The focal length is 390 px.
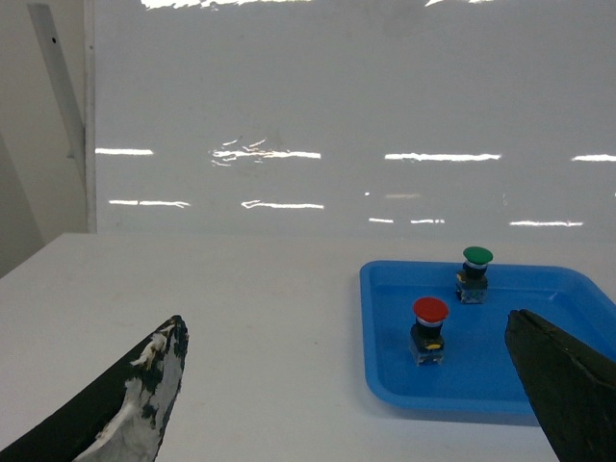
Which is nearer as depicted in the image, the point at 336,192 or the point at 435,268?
the point at 435,268

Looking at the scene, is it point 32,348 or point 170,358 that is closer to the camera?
point 170,358

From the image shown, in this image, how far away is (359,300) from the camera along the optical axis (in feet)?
1.85

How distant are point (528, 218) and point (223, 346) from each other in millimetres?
594

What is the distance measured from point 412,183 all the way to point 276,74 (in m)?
0.32

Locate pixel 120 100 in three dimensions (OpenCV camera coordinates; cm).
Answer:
(-37.0, -26.9, 72.8)

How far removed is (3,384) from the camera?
1.452ft

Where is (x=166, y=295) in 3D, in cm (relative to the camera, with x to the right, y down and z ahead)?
(-22.8, 8.2, 58.9)

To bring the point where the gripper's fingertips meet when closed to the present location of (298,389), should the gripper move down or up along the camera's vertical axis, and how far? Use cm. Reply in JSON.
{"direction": "down", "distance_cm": 14.4}

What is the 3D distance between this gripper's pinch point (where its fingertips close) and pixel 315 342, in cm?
40.8

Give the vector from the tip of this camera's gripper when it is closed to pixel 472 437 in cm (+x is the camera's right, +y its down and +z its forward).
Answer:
(14.6, 17.1, 27.6)

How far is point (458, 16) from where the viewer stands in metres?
0.68

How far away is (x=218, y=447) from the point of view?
0.38 m

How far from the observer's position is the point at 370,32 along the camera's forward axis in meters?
0.69

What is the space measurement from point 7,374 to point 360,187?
58.8cm

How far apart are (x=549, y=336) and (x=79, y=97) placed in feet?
2.96

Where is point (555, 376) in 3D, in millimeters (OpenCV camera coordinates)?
(54, 30, 85)

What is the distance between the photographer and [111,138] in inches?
29.13

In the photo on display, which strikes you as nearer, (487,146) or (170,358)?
(170,358)

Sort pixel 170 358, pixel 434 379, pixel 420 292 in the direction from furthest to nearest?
pixel 420 292, pixel 434 379, pixel 170 358

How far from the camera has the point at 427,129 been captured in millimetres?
708

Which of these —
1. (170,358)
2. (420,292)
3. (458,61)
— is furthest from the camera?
(458,61)

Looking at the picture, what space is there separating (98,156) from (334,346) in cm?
59.6

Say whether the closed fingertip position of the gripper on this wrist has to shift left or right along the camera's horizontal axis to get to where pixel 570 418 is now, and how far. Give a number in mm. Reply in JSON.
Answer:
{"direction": "right", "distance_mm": 46}

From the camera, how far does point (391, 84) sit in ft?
2.29

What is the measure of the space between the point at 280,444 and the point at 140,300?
32.4cm

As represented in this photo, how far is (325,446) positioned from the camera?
0.38m
